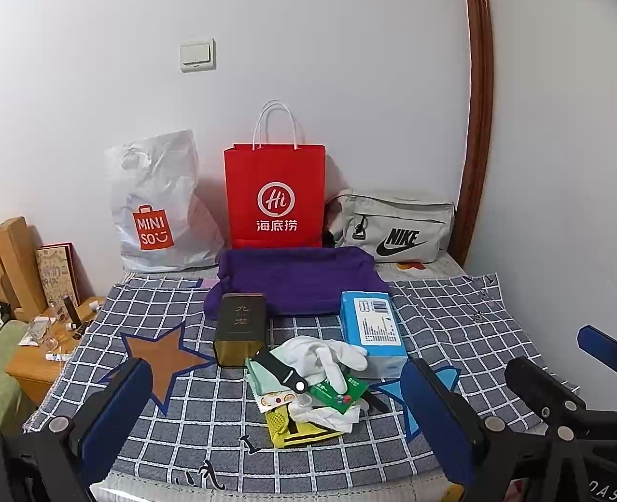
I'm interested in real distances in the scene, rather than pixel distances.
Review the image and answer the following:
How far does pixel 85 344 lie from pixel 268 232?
47.8 cm

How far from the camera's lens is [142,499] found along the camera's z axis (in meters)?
0.210

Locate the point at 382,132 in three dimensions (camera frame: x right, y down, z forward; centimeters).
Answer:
(20.9, -32.8, 76.0)

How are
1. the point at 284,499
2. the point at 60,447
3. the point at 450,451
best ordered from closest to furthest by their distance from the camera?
the point at 60,447, the point at 450,451, the point at 284,499

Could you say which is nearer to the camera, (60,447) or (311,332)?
(60,447)

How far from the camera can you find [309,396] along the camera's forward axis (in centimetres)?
34.8

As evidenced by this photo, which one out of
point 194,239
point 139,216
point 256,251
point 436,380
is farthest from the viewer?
point 256,251

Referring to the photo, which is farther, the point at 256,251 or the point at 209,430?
the point at 256,251

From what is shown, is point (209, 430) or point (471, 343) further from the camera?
point (471, 343)

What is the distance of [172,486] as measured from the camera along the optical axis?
0.772ft

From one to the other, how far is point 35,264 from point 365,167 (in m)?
1.100

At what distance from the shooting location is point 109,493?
20.1cm

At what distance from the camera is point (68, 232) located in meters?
0.713

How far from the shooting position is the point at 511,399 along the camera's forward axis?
367mm

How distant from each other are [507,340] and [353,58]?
0.756 meters

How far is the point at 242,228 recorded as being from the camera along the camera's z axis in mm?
703

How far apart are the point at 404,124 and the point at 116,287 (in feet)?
2.790

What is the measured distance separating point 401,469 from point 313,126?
746 millimetres

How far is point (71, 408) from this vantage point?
11.25 inches

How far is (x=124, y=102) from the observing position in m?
0.600

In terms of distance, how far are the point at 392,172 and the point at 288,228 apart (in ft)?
1.170

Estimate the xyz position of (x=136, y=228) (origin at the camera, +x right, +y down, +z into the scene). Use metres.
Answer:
(-0.374, -0.055, 0.574)

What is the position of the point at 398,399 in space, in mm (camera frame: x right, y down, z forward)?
(138, 215, 387)
